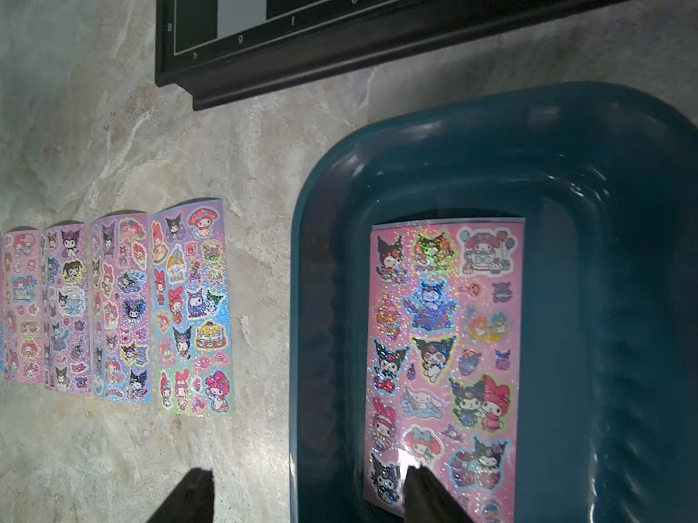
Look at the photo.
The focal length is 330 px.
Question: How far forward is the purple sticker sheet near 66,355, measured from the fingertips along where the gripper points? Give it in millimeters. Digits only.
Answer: 229

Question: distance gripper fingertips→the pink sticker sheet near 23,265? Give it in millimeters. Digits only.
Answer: 447

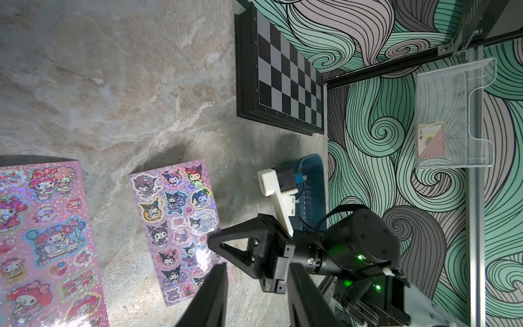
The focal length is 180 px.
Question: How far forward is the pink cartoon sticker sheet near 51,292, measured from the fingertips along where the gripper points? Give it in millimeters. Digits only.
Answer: 38

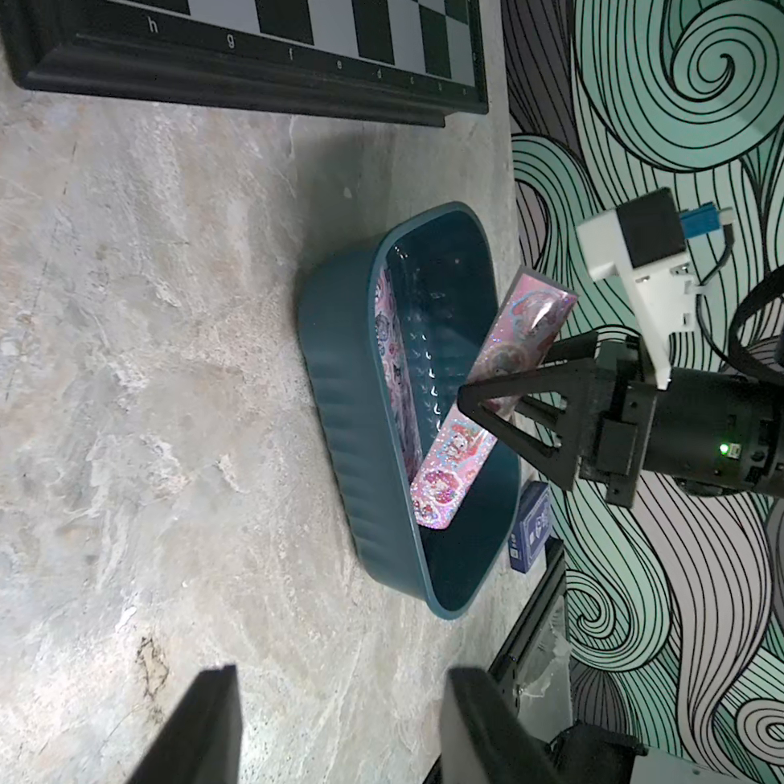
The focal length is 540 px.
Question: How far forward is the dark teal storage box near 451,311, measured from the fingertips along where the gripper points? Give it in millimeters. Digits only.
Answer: 337

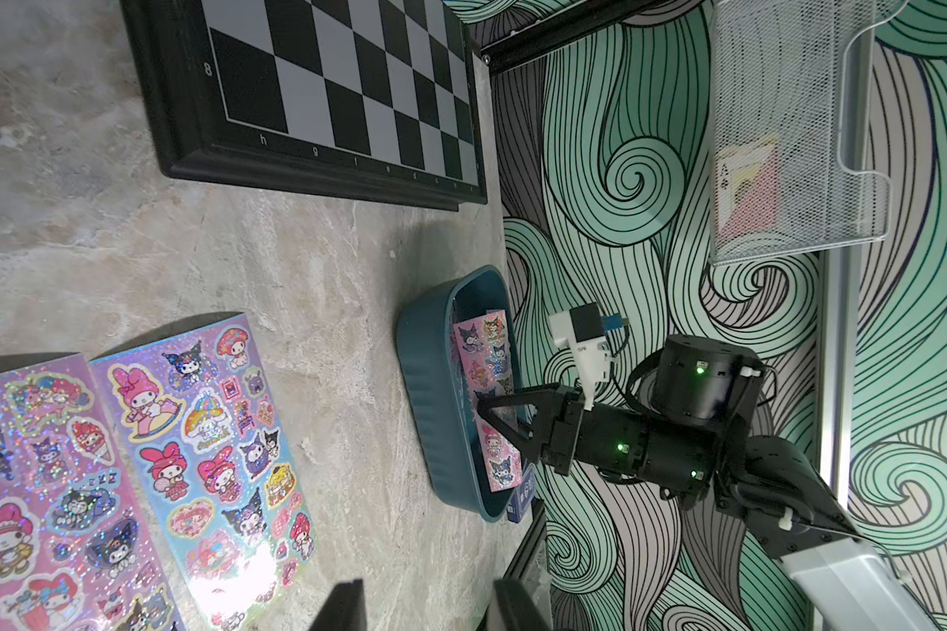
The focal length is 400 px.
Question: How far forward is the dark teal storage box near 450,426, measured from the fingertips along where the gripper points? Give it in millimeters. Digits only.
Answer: 257

